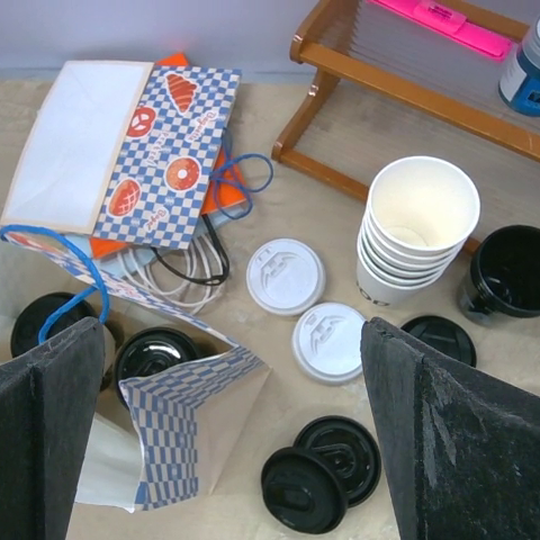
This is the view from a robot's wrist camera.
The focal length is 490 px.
Q1. After a vertical flip of this frame, where would the glossy black plastic lid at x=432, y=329 appear: right or left?
A1. right

Q2. To bring the glossy black plastic lid within the gripper's grasp, should the gripper travel toward the camera image's left side?
A2. no

